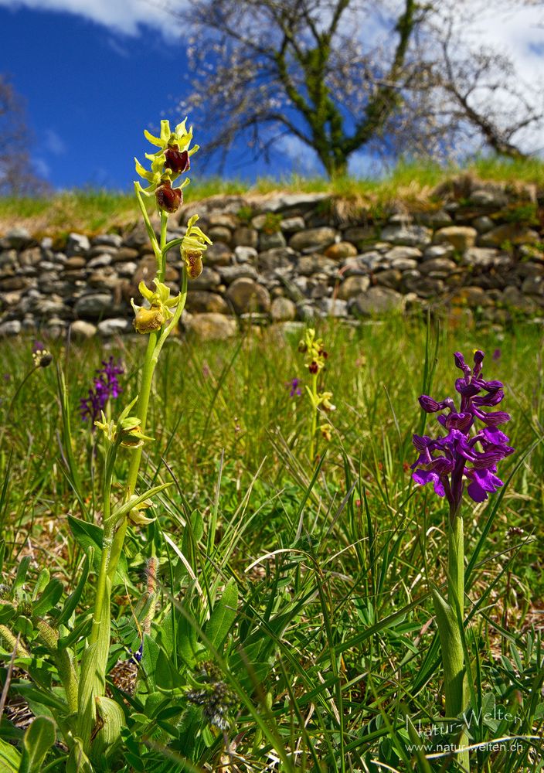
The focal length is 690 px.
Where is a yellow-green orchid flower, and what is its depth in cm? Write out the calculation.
Pixel: (194, 248)
Endpoints: (193, 278), (195, 215)
Apparent size = √((195 − 193)² + (278 − 215)²) = 63 px
Actual size ≈ 2.7 cm
Depth = focal length × actual size / apparent size = 690 × 2.7 / 63 = 29.6 cm
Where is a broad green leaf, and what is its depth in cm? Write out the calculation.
Pixel: (76, 591)
Endpoints: (57, 627), (93, 548)
Apparent size = √((93 − 57)² + (627 − 548)²) = 87 px
Actual size ≈ 3.6 cm
Depth = focal length × actual size / apparent size = 690 × 3.6 / 87 = 28.6 cm
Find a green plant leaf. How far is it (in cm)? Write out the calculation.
Pixel: (222, 615)
Endpoints: (212, 645), (234, 581)
Apparent size = √((234 − 212)² + (645 − 581)²) = 68 px
Actual size ≈ 2.9 cm
Depth = focal length × actual size / apparent size = 690 × 2.9 / 68 = 29.4 cm
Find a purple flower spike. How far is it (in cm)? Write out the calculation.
Pixel: (464, 439)
Endpoints: (452, 510), (481, 352)
Apparent size = √((481 − 452)² + (510 − 352)²) = 161 px
Actual size ≈ 6.8 cm
Depth = focal length × actual size / apparent size = 690 × 6.8 / 161 = 29.1 cm
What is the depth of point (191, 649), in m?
0.295
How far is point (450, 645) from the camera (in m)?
0.270
